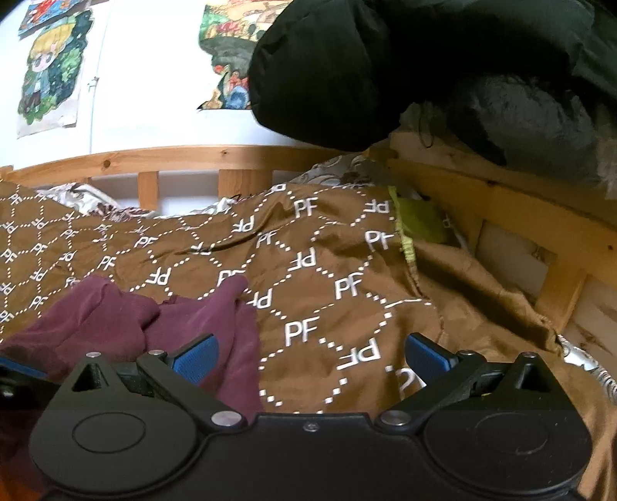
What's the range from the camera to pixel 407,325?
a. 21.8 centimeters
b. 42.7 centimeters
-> a
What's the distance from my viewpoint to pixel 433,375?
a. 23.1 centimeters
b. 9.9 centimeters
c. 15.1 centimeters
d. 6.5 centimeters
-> b
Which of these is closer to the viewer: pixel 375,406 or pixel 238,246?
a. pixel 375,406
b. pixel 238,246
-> a
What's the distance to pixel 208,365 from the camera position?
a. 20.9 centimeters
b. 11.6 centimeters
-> b
